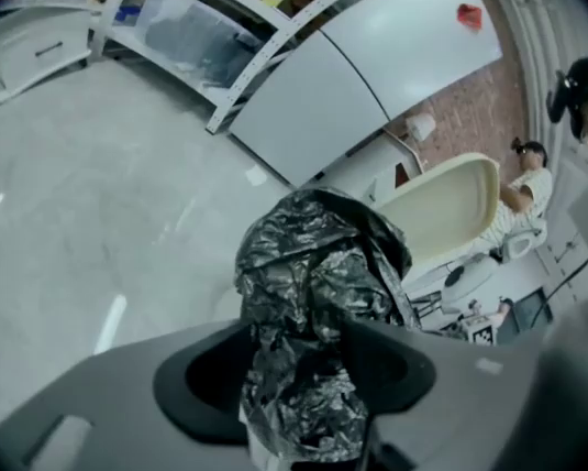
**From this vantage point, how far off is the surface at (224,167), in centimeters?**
71.5 centimeters

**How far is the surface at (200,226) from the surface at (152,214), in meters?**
0.162 meters

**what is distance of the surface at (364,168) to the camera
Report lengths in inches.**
43.7 inches

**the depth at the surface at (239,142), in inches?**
34.6 inches

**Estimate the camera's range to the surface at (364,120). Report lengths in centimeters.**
68.9 centimeters

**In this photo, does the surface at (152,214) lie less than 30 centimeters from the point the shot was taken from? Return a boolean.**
false

